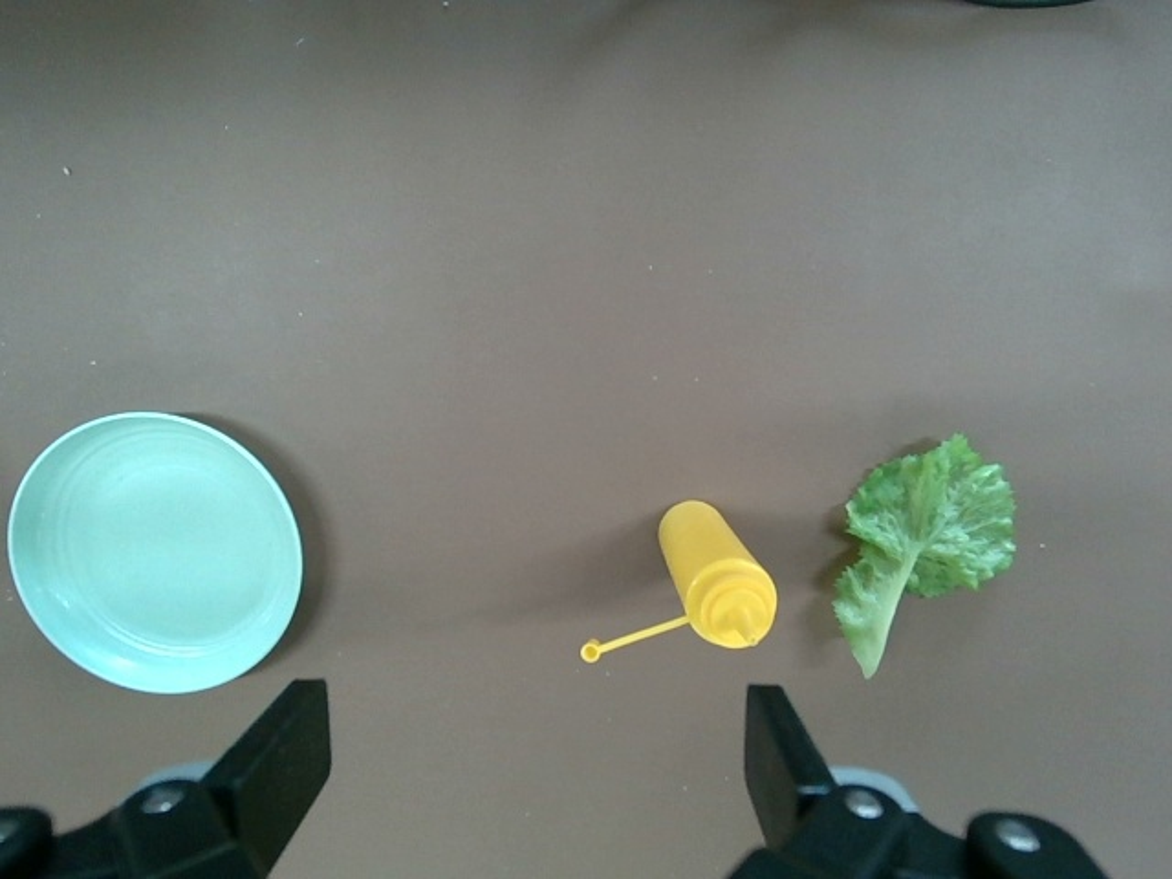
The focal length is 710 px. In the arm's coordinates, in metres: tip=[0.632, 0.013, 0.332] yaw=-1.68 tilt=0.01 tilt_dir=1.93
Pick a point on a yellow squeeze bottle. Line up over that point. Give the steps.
Yellow squeeze bottle: at (718, 575)
Where the gripper would land: (574, 470)
Gap right in the picture ≈ 0.077 m
Gap up in the picture ≈ -0.035 m
Picture right, in the arm's axes = (cos(yaw), sin(yaw)) = (cos(-1.68), sin(-1.68)) = (-0.109, -0.994)
Picture up, in the arm's axes = (-sin(yaw), cos(yaw)) = (0.994, -0.109)
Move = gap right * picture right + gap up * picture up = 0.077 * (-0.109, -0.994) + (-0.035) * (0.994, -0.109) = (-0.043, -0.073) m
Goal = tip + move = (0.632, 0.013) + (-0.043, -0.073) = (0.589, -0.060) m
Distance to move = sqrt((-0.043)^2 + (-0.073)^2) = 0.085 m
Already lined up (within 0.02 m)? 0.085 >= 0.02, so no
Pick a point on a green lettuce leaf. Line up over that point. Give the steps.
Green lettuce leaf: at (923, 531)
Where the gripper would land: (574, 470)
Gap right in the picture ≈ 0.240 m
Gap up in the picture ≈ -0.044 m
Picture right, in the arm's axes = (cos(yaw), sin(yaw)) = (cos(-1.68), sin(-1.68)) = (-0.109, -0.994)
Picture up, in the arm's axes = (-sin(yaw), cos(yaw)) = (0.994, -0.109)
Move = gap right * picture right + gap up * picture up = 0.240 * (-0.109, -0.994) + (-0.044) * (0.994, -0.109) = (-0.070, -0.234) m
Goal = tip + move = (0.632, 0.013) + (-0.070, -0.234) = (0.562, -0.221) m
Distance to move = sqrt((-0.070)^2 + (-0.234)^2) = 0.244 m
Already lined up (within 0.02 m)? 0.244 >= 0.02, so no
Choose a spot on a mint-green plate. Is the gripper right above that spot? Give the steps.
Mint-green plate: at (156, 550)
Where the gripper would land: (574, 470)
Gap right in the picture ≈ -0.299 m
Gap up in the picture ≈ -0.052 m
Picture right, in the arm's axes = (cos(yaw), sin(yaw)) = (cos(-1.68), sin(-1.68)) = (-0.109, -0.994)
Picture up, in the arm's axes = (-sin(yaw), cos(yaw)) = (0.994, -0.109)
Move = gap right * picture right + gap up * picture up = -0.299 * (-0.109, -0.994) + (-0.052) * (0.994, -0.109) = (-0.019, 0.303) m
Goal = tip + move = (0.632, 0.013) + (-0.019, 0.303) = (0.613, 0.316) m
Distance to move = sqrt((-0.019)^2 + 0.303^2) = 0.304 m
Lined up (within 0.02 m)? 0.304 >= 0.02, so no
